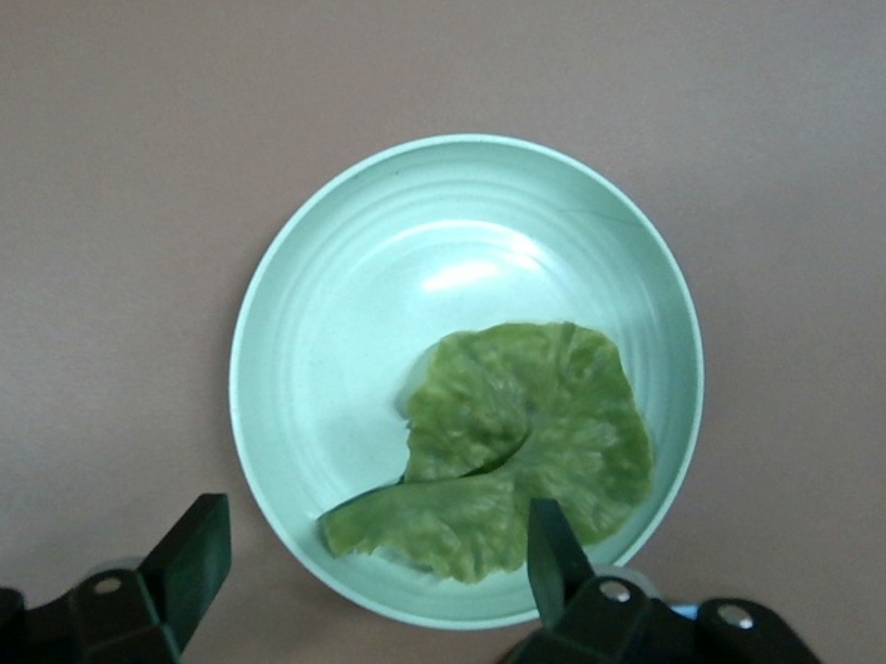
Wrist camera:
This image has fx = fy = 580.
Query: L/R offset to the lettuce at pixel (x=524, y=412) from the tips?
Result: right: 0.057 meters
Query: Tell me whether the hand should shift up or down, as the wrist camera sees it, to point at the lettuce.
Result: up
Query: If the hand keeps moving straight where it points, how far until the fingertips are level with the lettuce?
Result: 0.087 meters
